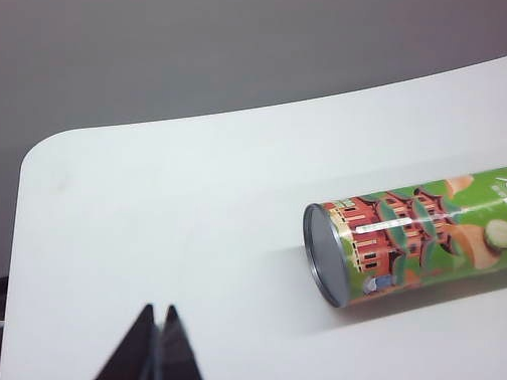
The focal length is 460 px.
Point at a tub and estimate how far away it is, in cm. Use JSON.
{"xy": [421, 234], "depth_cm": 26.9}
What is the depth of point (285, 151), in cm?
42.9
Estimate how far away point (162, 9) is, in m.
0.736
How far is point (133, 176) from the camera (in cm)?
41.6
